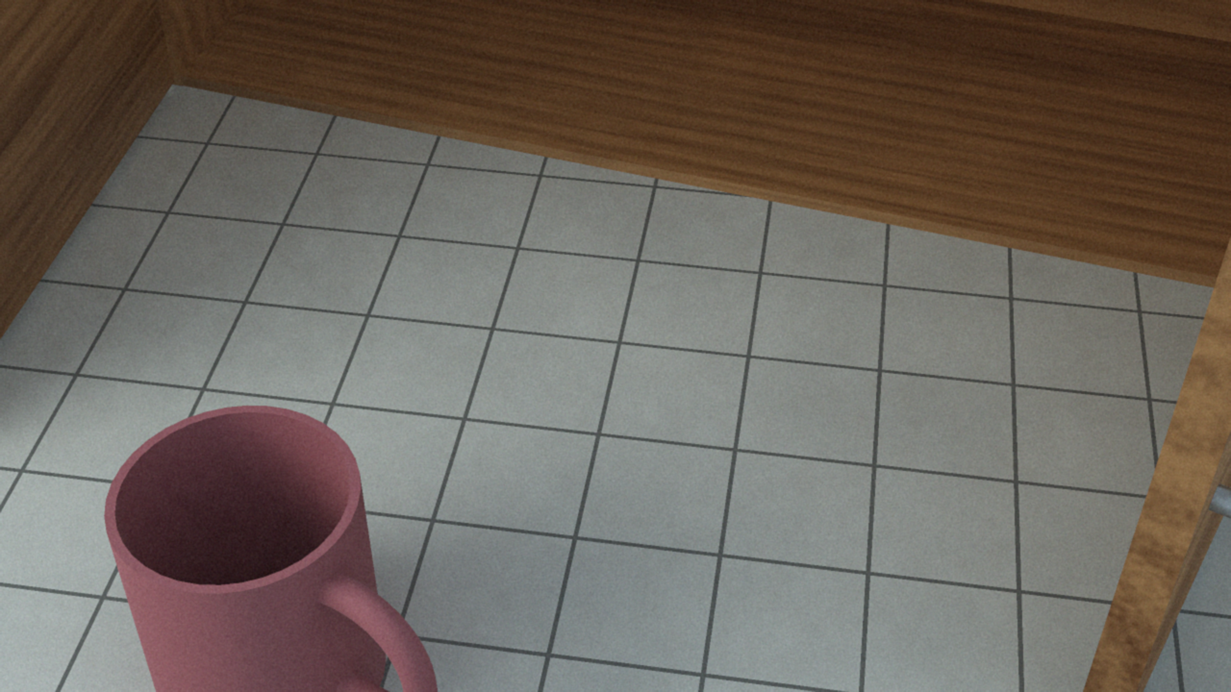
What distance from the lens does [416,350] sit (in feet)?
2.134

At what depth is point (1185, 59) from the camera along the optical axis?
792mm

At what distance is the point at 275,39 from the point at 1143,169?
0.406 m

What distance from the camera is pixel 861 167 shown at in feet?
2.391

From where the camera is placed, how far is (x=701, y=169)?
2.386 feet

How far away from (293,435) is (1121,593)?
248mm

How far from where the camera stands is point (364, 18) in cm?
81.6

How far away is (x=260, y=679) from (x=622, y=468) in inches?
6.60

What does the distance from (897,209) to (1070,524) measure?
6.92 inches

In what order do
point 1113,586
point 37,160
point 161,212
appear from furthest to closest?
point 161,212
point 37,160
point 1113,586

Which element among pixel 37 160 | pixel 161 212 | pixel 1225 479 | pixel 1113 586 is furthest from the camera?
pixel 161 212

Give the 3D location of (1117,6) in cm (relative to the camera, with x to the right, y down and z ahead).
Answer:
(24.3, -16.5, 80.9)

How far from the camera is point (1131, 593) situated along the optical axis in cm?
46.1

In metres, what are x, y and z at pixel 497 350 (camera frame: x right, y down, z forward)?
(-0.046, 0.002, 0.651)

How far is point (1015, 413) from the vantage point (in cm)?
62.6

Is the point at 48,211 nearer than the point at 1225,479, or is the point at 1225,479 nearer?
the point at 1225,479

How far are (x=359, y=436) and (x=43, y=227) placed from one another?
168 millimetres

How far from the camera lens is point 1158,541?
1.458 feet

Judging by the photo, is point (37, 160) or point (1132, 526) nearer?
point (1132, 526)

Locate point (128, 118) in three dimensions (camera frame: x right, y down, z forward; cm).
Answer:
(-21.5, -10.0, 73.7)

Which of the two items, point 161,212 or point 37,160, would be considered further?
point 161,212

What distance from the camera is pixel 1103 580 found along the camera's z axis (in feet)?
1.862

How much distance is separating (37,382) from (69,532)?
0.081 m
